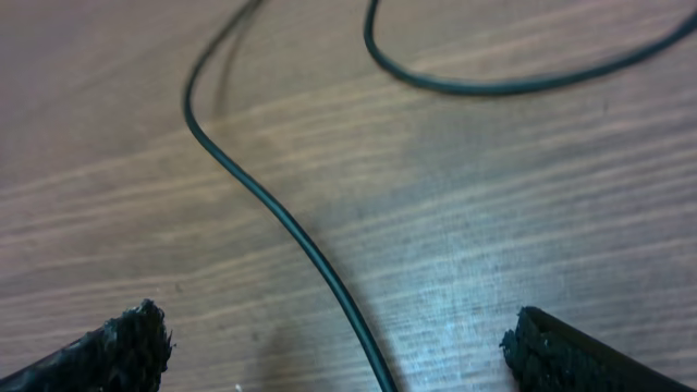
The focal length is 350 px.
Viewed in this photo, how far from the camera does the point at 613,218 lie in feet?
0.39

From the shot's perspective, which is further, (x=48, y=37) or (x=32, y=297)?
(x=48, y=37)

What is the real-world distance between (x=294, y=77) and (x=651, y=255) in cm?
18.1

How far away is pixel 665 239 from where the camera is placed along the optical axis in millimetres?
110

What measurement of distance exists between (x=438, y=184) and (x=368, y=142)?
0.04 meters

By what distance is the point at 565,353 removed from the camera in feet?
0.25

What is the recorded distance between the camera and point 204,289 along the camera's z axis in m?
0.16

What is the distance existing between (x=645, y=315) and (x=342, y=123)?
137mm

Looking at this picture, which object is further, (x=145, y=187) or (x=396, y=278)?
(x=145, y=187)

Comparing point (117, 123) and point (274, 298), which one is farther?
point (117, 123)

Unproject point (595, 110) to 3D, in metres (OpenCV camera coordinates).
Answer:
(0.098, -0.033, 0.137)

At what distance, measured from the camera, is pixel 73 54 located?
327 millimetres

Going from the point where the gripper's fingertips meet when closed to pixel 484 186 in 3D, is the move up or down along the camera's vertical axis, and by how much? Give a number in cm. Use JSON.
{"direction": "up", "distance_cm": 3.8}

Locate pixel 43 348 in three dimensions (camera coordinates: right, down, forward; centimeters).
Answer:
(-14.9, 7.6, 17.3)

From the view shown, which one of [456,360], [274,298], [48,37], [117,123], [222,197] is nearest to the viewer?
[456,360]

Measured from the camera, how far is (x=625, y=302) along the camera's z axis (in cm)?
10.6

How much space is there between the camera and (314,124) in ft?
0.60

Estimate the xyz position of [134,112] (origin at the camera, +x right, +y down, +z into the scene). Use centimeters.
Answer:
(-14.8, -5.7, 24.6)

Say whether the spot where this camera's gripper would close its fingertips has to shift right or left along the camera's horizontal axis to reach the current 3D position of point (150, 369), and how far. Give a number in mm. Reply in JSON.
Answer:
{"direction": "left", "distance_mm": 48}

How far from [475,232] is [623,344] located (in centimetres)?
5.3

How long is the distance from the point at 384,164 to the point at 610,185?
0.275 ft

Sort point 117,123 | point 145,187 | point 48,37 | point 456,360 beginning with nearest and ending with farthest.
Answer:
point 456,360 < point 145,187 < point 117,123 < point 48,37

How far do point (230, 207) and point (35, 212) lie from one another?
155mm

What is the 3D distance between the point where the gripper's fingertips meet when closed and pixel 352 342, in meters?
0.04

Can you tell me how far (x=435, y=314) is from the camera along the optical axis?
122mm

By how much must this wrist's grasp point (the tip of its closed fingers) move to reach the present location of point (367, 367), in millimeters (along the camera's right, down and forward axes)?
(8, 25, 27)

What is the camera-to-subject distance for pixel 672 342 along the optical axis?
0.324 ft
